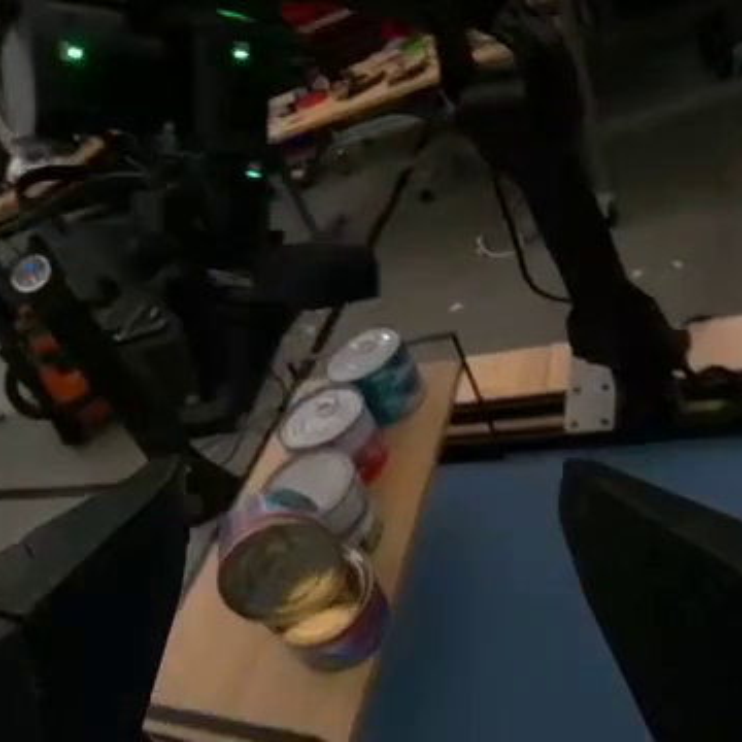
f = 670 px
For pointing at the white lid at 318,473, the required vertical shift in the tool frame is down.
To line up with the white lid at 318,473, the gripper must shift left.
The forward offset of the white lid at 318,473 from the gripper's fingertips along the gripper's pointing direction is 15.0 inches.
